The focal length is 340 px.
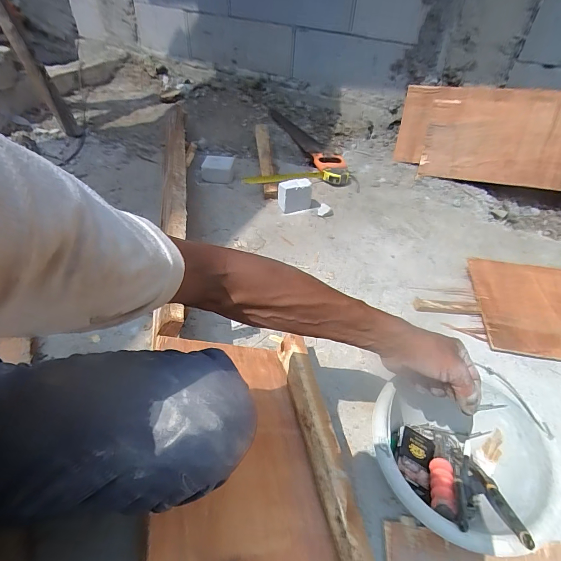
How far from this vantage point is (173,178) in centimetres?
102.2

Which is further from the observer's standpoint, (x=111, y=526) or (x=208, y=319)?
(x=208, y=319)

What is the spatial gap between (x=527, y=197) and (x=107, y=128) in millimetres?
1966

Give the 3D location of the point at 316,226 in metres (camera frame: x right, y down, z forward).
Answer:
(0.128, -0.183, 1.157)

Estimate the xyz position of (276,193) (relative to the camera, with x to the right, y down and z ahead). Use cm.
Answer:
(-1.2, -31.5, 125.0)

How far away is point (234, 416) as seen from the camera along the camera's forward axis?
0.286 m

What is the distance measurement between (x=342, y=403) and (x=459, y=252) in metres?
0.675

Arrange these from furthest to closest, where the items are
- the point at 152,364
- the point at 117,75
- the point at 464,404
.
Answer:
the point at 117,75 > the point at 464,404 > the point at 152,364

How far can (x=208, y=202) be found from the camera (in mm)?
1269

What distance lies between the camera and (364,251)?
1.059 meters

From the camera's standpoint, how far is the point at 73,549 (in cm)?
50.5

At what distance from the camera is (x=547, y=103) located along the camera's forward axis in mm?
1290

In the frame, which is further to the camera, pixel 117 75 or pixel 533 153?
pixel 117 75

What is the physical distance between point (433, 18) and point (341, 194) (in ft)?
2.642

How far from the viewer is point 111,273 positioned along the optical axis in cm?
23.9

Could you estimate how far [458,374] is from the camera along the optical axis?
0.388m

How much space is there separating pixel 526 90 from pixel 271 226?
1126 mm

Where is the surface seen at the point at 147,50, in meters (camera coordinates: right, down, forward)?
(-0.879, -1.520, 2.321)

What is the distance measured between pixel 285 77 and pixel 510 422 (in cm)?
192.5

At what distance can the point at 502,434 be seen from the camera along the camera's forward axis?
55.3cm

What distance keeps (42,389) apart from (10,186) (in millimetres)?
218

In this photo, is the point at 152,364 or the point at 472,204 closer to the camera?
the point at 152,364

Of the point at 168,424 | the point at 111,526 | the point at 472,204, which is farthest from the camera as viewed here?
the point at 472,204
